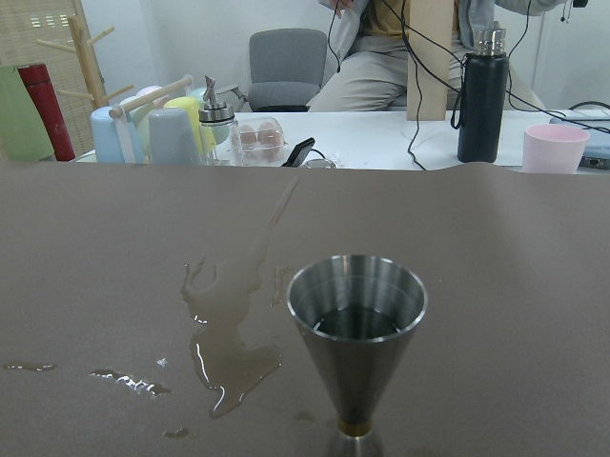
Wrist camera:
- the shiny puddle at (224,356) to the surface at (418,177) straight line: 0.330 m
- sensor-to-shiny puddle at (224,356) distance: 0.291 m
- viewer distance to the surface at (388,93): 1.367 m
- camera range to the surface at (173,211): 0.488 m
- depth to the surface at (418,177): 0.522 m
